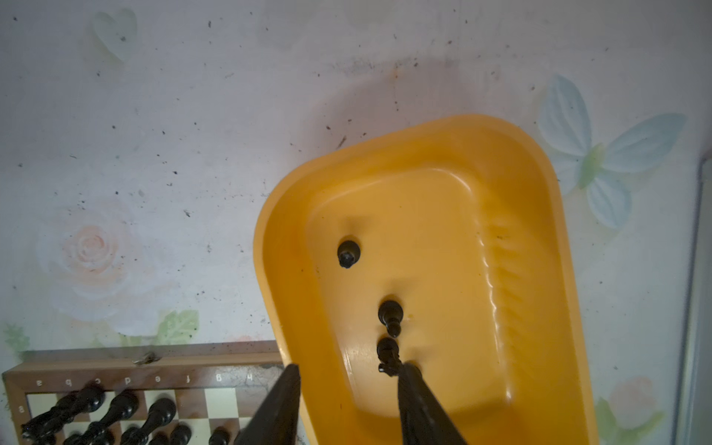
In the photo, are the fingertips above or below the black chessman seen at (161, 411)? above
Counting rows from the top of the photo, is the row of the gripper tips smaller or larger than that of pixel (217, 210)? larger
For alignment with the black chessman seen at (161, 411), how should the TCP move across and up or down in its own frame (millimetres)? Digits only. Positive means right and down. -148, 119
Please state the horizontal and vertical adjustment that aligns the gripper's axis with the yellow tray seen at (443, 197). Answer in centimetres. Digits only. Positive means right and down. 7.4, -2.7
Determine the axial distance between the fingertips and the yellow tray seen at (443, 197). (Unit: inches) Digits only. 4.7
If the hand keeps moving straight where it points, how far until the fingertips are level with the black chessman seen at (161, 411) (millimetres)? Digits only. 58
